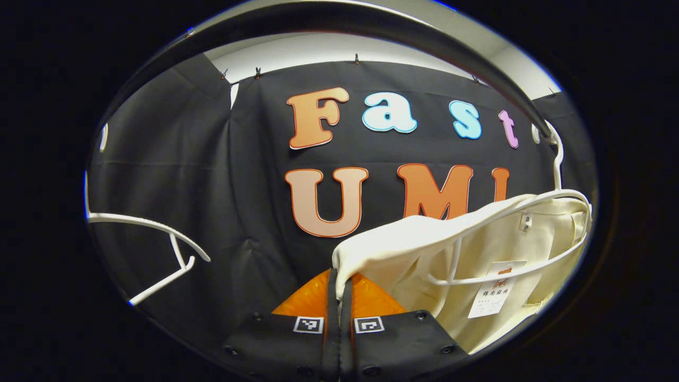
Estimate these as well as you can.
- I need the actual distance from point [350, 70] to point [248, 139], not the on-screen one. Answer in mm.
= 679
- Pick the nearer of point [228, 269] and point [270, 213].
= point [228, 269]
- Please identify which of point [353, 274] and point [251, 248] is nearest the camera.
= point [353, 274]
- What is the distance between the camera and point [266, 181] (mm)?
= 764
